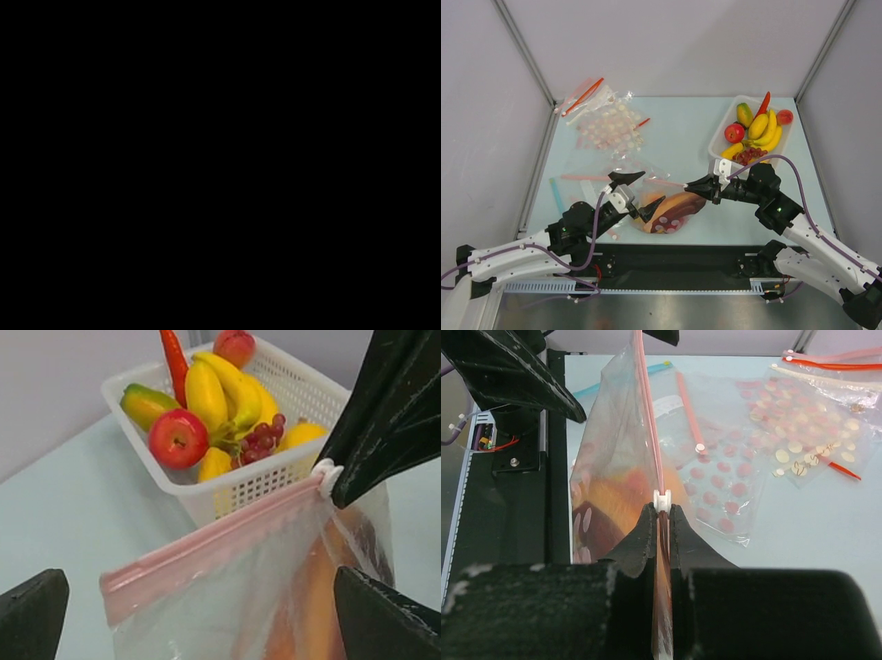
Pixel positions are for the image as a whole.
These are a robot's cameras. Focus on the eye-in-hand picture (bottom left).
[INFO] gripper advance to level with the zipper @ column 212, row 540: 26 millimetres.
